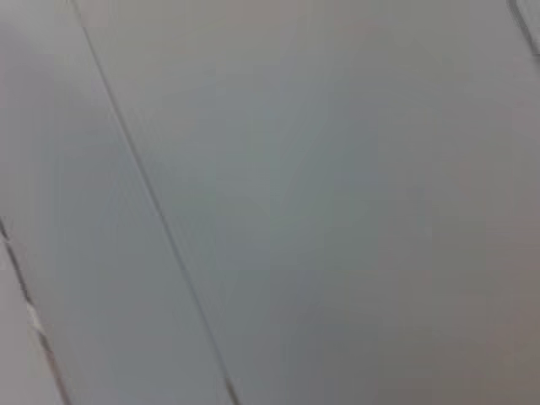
How far does the camera sit from the spot at pixel (245, 328)? Report lengths in cm. Answer in a sentence.
It's about 55.7 cm away.
What's the length of the vector from the spot at pixel (100, 100) to the spot at pixel (164, 387)? Report lengths in cm. Tell me briefly.
Looks like 38.0 cm.
Which is at a greater distance from the camera, the spot at pixel (434, 314) or the spot at pixel (100, 100)? Answer in a sentence.
The more distant is the spot at pixel (100, 100).
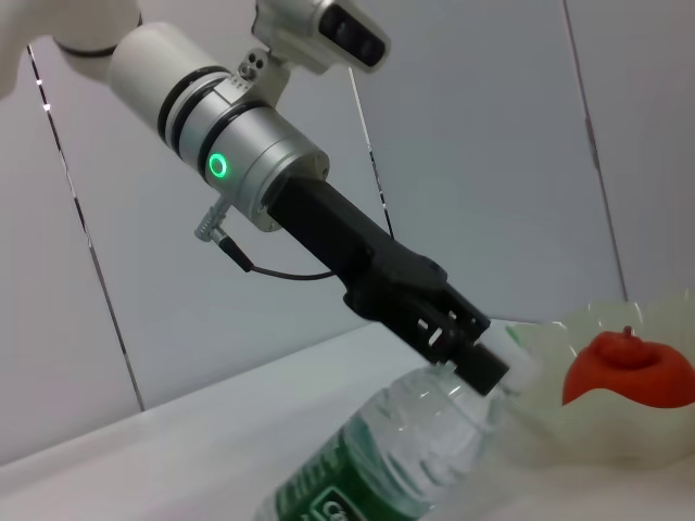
How far does the camera sit from the spot at pixel (579, 87)? Report lengths in cm. Answer in a sentence.
It's about 61.4 cm away.
What's the length of the vector from the spot at pixel (358, 83) to the spot at pixel (39, 92)? Report lengths in cm. Tell me briefly.
Looks like 41.5 cm.
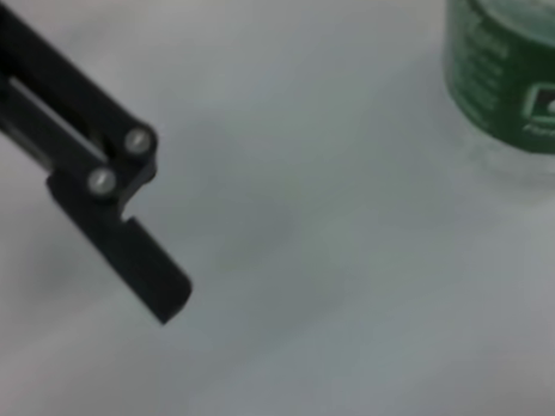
How far does the camera sit from the spot at pixel (242, 364)? Report lengths in cm. Answer in a sentence.
It's about 21.0 cm away.
What's the length of the vector from the spot at pixel (485, 19) to the spot at pixel (223, 163)? Report lengths in cm. Tell me briefly.
Looks like 10.4 cm.
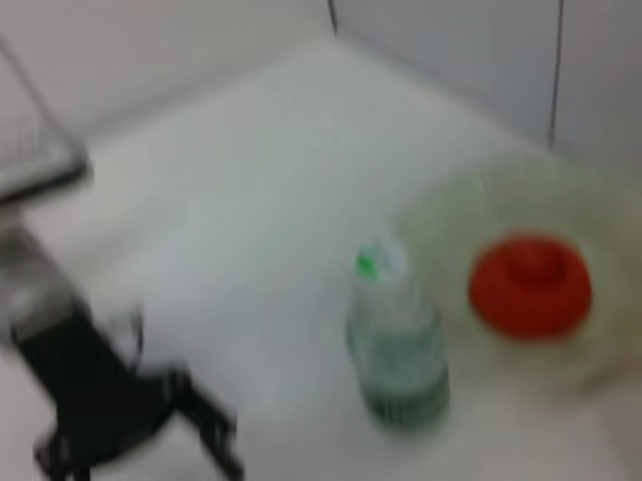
How far does the camera sit from the spot at pixel (418, 169)? Report lengths in cm. Answer in a sentence.
It's about 64.7 cm away.
What's the length of the vector from the spot at pixel (418, 169) to the spot at pixel (546, 416)? Report lengths in cm. Tell me briefly.
Looks like 30.4 cm.
